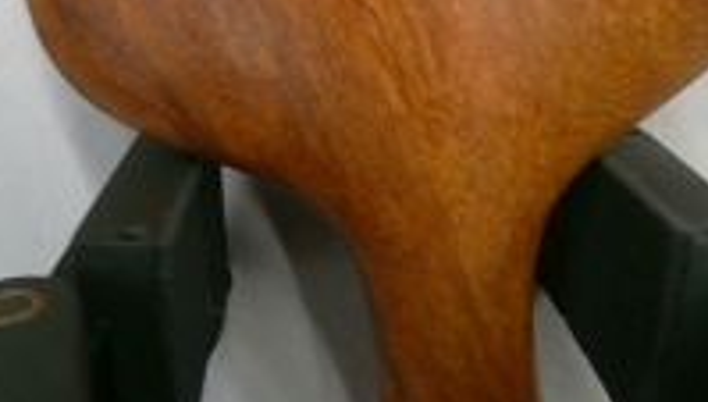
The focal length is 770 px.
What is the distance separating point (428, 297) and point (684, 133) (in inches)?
2.21

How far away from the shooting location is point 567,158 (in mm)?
80

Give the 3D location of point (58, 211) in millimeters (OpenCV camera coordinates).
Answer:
(-42, 1, 107)

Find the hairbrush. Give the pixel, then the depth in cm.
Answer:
[414, 30], 7.4 cm

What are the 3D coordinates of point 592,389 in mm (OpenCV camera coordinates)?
(33, 26, 110)

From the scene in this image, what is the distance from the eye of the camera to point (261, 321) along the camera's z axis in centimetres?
10.9

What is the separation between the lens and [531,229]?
0.263 feet

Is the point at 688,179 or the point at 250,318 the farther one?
the point at 250,318

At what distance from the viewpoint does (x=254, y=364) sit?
0.11 m

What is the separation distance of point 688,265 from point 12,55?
0.299 ft

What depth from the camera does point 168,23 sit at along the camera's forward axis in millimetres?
76

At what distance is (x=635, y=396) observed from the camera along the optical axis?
0.08m

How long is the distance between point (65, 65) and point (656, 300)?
6.4 centimetres

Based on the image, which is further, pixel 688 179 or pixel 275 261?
pixel 275 261

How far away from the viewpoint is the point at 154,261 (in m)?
0.07

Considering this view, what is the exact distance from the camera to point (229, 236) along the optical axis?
109 mm
